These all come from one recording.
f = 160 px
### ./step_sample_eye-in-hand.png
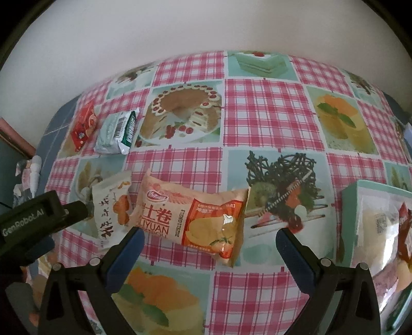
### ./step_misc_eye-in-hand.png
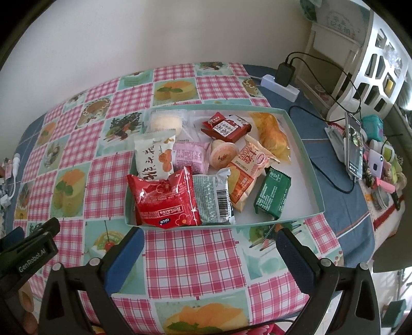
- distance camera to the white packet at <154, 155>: 19.9 cm
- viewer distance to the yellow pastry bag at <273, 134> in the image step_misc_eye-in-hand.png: 23.2 cm
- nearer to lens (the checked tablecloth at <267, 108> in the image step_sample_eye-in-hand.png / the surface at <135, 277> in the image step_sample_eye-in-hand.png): the surface at <135, 277> in the image step_sample_eye-in-hand.png
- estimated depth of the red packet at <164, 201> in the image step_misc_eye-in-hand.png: 15.8 cm
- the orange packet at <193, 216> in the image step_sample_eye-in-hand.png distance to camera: 10.7 cm
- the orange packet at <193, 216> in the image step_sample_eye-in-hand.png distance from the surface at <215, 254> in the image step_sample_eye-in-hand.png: 3.5 cm
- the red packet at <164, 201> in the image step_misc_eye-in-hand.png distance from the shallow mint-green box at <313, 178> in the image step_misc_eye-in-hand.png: 22.9 cm
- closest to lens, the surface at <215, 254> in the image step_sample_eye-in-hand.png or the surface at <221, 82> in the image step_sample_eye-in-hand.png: the surface at <215, 254> in the image step_sample_eye-in-hand.png
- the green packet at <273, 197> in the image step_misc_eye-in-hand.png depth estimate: 20.2 cm
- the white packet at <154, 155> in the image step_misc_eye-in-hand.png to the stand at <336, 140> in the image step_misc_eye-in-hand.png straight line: 41.2 cm
